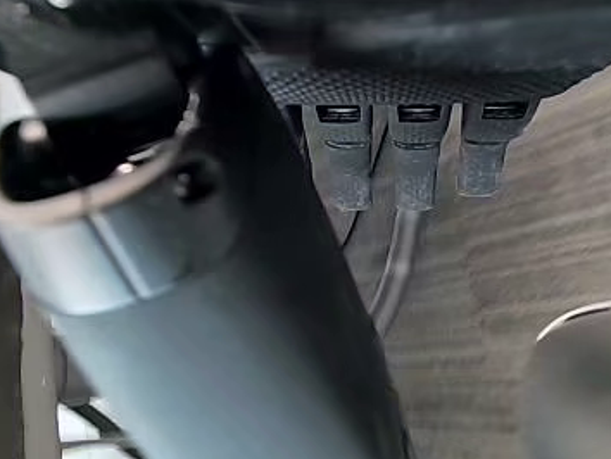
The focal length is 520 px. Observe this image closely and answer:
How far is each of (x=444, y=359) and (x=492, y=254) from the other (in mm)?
188

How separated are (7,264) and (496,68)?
47.0 cm

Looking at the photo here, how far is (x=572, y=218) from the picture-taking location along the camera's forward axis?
65.2 centimetres

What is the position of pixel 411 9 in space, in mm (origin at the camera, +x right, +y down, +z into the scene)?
(11, -22, 52)

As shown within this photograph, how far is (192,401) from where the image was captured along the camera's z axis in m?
0.056

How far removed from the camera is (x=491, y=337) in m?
0.735

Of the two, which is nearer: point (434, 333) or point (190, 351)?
point (190, 351)

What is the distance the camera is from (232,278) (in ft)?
0.172

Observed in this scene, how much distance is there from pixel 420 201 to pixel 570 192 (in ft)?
1.940

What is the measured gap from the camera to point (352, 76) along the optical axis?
0.247ft

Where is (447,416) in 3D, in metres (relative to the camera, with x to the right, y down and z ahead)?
(0.221, 0.295, 0.784)

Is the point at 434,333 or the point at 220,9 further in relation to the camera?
the point at 434,333

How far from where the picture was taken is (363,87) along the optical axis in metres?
0.080

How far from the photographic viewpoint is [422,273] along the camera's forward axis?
84.2 centimetres

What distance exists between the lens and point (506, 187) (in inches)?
28.74

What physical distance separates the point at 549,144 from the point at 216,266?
2.383 ft

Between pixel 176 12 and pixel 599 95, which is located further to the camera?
pixel 599 95

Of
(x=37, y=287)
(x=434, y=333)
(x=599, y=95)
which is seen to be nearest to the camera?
(x=37, y=287)

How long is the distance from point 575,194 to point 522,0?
686 millimetres

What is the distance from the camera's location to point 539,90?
8.6cm

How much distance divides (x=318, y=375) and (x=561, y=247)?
69.2 centimetres

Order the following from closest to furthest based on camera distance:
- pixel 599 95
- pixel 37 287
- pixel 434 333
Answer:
1. pixel 37 287
2. pixel 599 95
3. pixel 434 333

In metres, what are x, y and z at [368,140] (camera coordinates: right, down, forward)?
(0.016, -0.022, 0.133)
